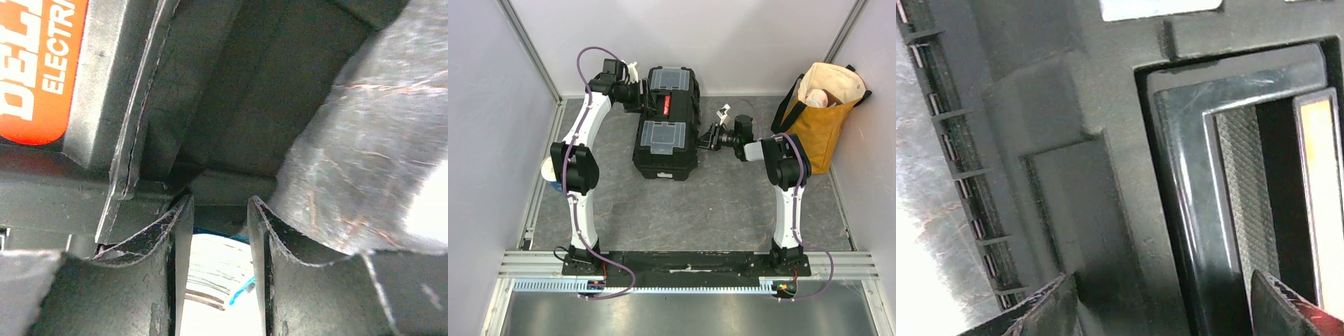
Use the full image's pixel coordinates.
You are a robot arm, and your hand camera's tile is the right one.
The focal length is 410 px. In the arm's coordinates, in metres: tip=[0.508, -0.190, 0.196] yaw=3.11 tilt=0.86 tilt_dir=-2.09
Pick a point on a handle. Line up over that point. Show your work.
Handle: pixel (1188, 206)
Where the gripper would land: (1163, 281)
Gap right in the image ~ -0.001 m
Gap up in the image ~ 0.028 m
Image right, in the arm's axes = (cos(yaw), sin(yaw)) = (cos(3.11), sin(3.11)) = (-1.000, 0.032)
Image up, in the arm's axes = (-sin(yaw), cos(yaw)) = (-0.032, -1.000)
Move = gap right * image right + gap up * image up = -0.001 * (-1.000, 0.032) + 0.028 * (-0.032, -1.000) = (0.000, -0.028) m
New position = tip + move = (0.508, -0.190) + (0.000, -0.028) = (0.508, -0.218) m
Distance to move = sqrt(0.000**2 + (-0.028)**2) = 0.028 m
Lined up to begin with (within 0.02 m)? 0.028 >= 0.02, so no
